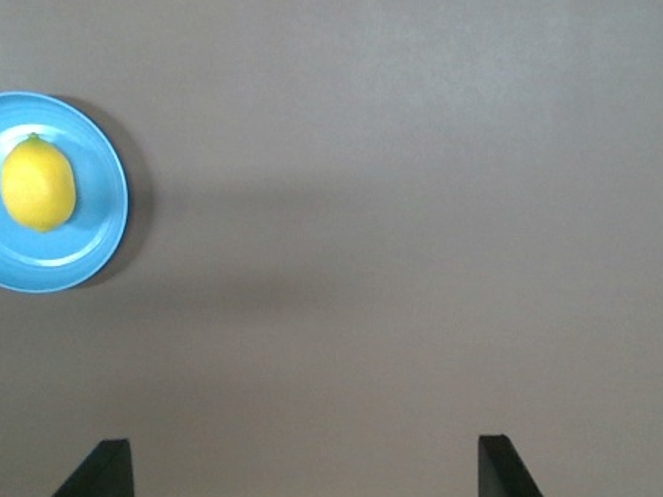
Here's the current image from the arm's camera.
<question>How far back from the lens is the spot at pixel (x=274, y=435)? In mm, please.</question>
<answer>About 652mm.</answer>
<question>Where in the image can you see a lemon?</question>
<answer>(x=37, y=181)</answer>
<question>Quick one: depth of the blue plate? In mm, please.</question>
<answer>About 601mm.</answer>
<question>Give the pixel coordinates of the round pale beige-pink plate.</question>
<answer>Not in the image.</answer>
<question>From the viewpoint of this shot, is the spot at pixel (x=388, y=496) under 300mm away? Write 1 for yes and 0 for no.</question>
<answer>0</answer>
